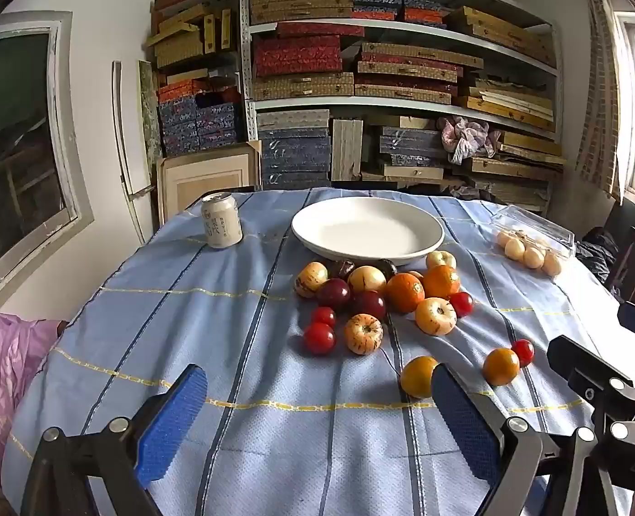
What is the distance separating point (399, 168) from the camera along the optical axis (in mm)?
1467

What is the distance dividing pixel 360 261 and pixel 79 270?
4.284ft

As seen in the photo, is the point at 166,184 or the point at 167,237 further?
the point at 166,184

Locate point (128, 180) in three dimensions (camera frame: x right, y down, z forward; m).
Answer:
(-1.060, -0.469, 1.280)

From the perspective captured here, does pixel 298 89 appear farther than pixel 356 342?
Yes

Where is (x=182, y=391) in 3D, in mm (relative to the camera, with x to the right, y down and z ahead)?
(-49, 47, 84)

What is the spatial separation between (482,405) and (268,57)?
5.038 feet

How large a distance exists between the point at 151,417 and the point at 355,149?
1.593 meters

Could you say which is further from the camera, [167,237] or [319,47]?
[319,47]

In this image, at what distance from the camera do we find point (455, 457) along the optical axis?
6.34 inches

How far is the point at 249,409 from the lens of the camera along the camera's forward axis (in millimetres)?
213

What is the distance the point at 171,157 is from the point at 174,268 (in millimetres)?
1391

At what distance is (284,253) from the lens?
0.443m

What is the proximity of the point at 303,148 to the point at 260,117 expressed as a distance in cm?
30.6

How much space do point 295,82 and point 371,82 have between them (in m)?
0.395

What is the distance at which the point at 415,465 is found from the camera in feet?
0.528

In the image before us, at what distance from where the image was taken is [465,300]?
29.8 centimetres

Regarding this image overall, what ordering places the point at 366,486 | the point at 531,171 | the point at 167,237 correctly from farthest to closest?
the point at 531,171
the point at 167,237
the point at 366,486

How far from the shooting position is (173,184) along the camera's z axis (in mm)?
1462

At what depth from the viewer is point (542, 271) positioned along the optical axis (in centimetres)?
38.7

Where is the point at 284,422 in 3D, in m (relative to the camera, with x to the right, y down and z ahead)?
(-0.028, 0.136, 0.202)

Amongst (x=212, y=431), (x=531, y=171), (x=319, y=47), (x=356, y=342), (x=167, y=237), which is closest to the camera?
(x=212, y=431)

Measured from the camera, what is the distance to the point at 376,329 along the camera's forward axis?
0.860ft
